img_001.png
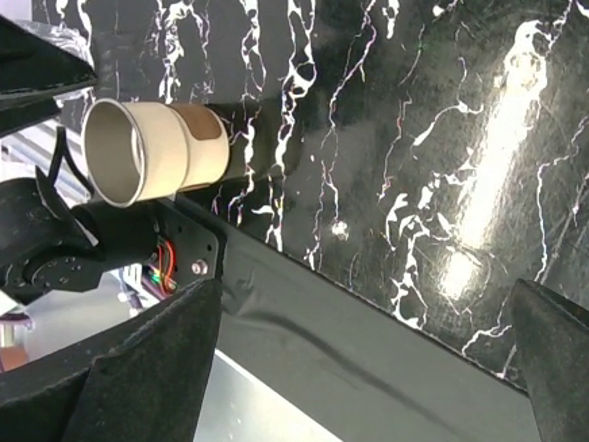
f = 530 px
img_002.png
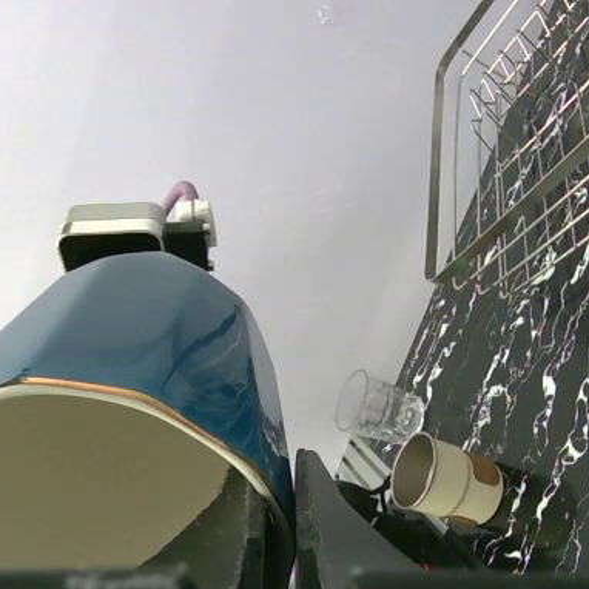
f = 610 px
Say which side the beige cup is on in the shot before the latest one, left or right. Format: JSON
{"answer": "left"}
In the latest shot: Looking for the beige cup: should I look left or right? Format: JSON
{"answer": "right"}
